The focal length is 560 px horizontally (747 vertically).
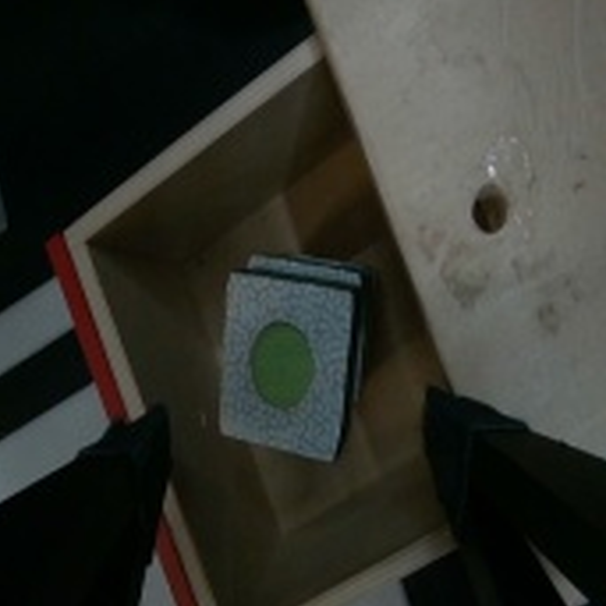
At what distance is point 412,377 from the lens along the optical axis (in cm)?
25.2

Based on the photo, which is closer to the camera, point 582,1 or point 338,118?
point 582,1

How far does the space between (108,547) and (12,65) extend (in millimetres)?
261

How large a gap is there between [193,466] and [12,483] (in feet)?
0.493

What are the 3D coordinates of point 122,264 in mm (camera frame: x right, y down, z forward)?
(-66, -11, 201)

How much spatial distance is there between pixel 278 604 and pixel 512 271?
0.103m

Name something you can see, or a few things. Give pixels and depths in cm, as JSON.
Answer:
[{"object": "toy sushi roll", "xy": [295, 359], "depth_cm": 16.9}]

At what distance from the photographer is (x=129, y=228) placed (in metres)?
0.195

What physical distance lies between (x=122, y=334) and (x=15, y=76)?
0.178 metres

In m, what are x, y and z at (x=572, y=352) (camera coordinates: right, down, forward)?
(0.070, 0.010, 0.148)

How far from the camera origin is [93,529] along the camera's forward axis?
8.9 centimetres

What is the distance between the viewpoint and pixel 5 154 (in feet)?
0.951

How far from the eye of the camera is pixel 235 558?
19.2cm

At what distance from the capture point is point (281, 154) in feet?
0.739

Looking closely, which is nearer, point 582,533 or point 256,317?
point 582,533

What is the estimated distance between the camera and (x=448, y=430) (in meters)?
0.130

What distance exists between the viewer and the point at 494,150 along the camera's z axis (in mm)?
154

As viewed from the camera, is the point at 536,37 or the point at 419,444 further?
the point at 419,444
